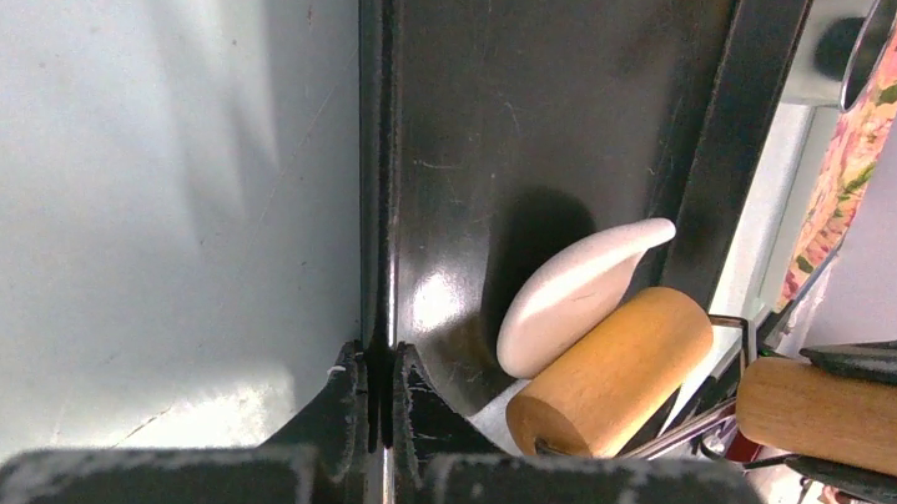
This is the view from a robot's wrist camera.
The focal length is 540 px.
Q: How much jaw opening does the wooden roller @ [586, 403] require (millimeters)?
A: I'd say 39 millimeters.
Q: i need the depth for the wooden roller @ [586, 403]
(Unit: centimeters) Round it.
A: It's roughly 19 centimeters from the lens.
